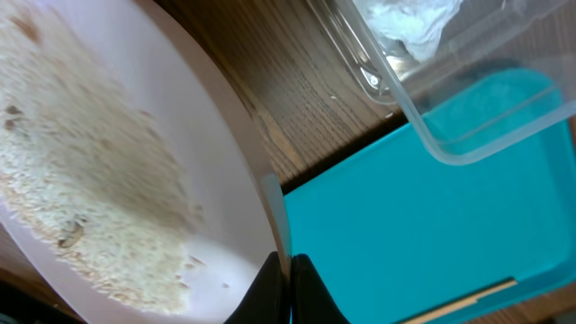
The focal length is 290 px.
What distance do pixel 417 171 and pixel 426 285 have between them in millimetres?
175

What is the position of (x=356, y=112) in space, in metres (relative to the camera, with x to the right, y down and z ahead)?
(0.055, -0.041, 0.241)

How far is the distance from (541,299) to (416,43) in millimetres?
408

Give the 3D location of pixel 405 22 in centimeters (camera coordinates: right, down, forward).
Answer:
(7.5, -9.1, 18.8)

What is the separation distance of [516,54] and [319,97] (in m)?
0.146

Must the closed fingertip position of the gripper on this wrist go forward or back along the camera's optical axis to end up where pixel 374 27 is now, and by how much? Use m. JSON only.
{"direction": "forward", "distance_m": 0.095}

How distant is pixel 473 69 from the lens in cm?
21.6

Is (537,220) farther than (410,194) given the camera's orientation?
Yes

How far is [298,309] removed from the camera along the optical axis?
62 millimetres

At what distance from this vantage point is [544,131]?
0.252 m

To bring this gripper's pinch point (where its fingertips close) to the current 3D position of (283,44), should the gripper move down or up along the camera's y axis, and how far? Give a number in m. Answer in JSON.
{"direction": "up", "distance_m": 0.119}

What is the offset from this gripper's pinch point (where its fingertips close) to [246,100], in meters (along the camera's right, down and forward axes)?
(-0.033, -0.083, 0.137)

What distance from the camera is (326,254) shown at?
1.054 feet

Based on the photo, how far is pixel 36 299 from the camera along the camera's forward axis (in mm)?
345

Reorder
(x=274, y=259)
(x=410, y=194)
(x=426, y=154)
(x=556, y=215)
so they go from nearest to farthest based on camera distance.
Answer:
(x=274, y=259)
(x=426, y=154)
(x=410, y=194)
(x=556, y=215)

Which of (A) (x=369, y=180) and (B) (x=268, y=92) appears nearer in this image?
(B) (x=268, y=92)

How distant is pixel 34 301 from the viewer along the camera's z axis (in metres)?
0.343

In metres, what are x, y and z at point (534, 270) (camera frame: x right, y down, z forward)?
(0.296, 0.130, 0.349)

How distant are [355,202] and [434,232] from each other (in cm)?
10.2

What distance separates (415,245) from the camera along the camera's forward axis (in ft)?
1.053

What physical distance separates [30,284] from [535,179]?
21.74 inches

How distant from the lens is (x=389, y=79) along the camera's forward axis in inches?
8.77

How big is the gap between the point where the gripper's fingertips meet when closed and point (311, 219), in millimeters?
203

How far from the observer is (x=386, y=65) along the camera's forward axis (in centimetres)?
21.5

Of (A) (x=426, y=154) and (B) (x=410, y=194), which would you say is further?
(B) (x=410, y=194)

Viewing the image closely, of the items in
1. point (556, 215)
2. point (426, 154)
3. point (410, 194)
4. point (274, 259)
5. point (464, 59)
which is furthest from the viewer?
point (556, 215)

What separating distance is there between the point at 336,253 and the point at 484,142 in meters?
0.215
